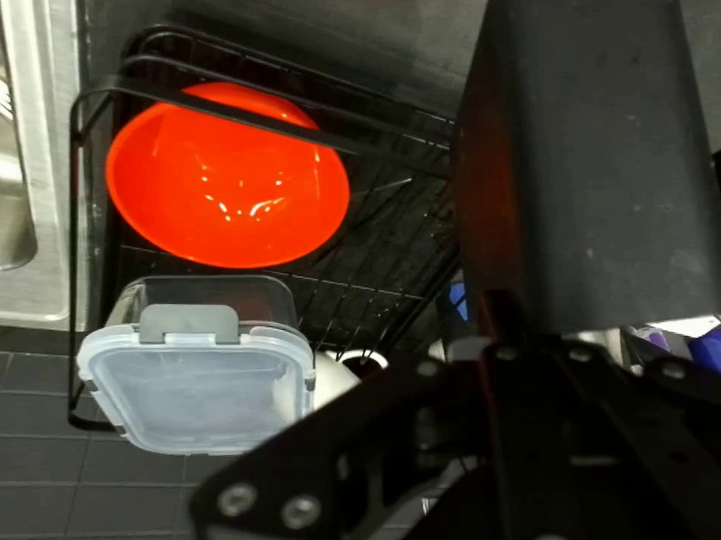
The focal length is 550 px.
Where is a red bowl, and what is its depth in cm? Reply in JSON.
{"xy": [227, 190], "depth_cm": 37.9}
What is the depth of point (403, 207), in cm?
45.8
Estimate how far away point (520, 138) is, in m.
0.132
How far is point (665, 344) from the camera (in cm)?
68.6
